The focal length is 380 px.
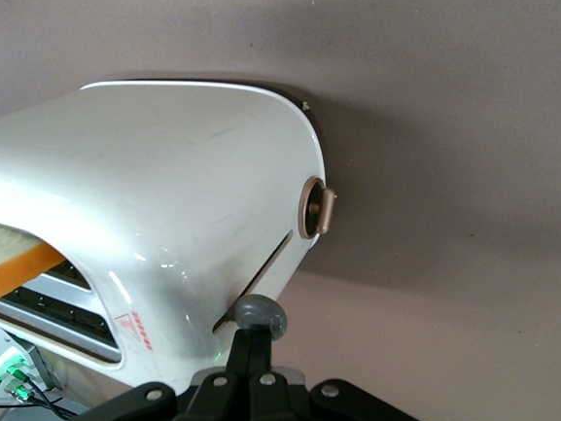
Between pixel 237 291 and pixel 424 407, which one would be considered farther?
pixel 424 407

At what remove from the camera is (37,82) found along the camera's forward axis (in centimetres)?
35.5

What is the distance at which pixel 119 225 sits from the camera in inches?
5.44

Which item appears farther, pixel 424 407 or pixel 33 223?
pixel 424 407

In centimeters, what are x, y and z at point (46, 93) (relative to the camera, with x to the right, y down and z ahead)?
(-22.5, -11.2, 35.7)

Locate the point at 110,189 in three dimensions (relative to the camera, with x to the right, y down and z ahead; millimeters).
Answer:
(-67, -8, 146)

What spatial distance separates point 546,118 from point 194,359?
21.5cm

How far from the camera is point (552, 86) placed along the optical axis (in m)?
0.191

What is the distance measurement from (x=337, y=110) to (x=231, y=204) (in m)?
0.117

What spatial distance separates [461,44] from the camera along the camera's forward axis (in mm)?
199

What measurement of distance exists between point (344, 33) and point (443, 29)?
2.14 inches

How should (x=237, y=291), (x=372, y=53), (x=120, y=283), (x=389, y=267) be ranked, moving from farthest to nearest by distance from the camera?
(x=389, y=267), (x=372, y=53), (x=237, y=291), (x=120, y=283)

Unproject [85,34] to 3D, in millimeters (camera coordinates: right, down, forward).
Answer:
(-158, -142, 301)

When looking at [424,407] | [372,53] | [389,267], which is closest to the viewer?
[372,53]

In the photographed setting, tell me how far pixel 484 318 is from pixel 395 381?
0.395ft

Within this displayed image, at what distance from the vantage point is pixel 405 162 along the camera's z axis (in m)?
0.244

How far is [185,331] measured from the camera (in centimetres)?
15.1

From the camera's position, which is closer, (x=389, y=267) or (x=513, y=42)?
(x=513, y=42)

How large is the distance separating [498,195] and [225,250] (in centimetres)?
17.4

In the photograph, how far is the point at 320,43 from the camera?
229mm

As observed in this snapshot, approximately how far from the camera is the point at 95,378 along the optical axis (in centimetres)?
71.8

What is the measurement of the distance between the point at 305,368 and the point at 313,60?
1.023 ft

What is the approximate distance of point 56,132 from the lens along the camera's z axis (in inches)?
7.53
